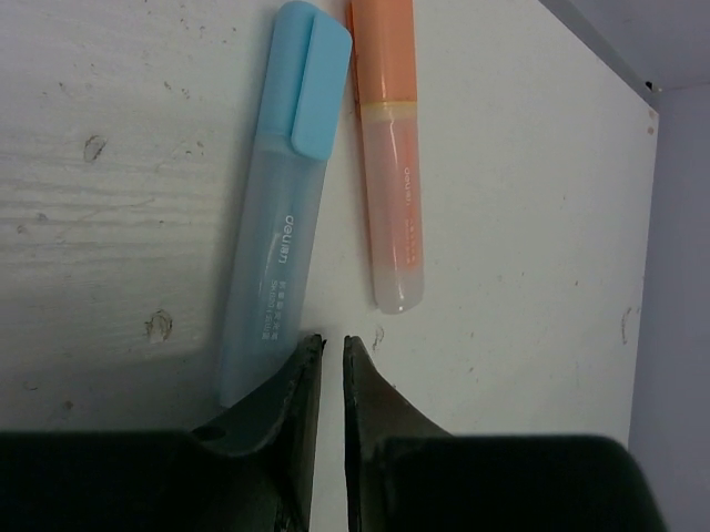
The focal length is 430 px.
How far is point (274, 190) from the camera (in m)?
0.120
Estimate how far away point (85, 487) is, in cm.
3.7
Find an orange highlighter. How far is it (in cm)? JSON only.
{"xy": [381, 22], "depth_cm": 13.9}
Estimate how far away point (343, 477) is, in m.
0.171
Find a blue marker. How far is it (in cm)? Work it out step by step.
Location: (308, 55)
Edges: (245, 200), (318, 213)
Size in pixels = sqrt((318 - 245)**2 + (213 - 200)**2) = 74 px
Actual size ~ 2.2 cm
Depth = focal length * actual size / size in pixels = 430 * 2.2 / 74 = 12.8 cm
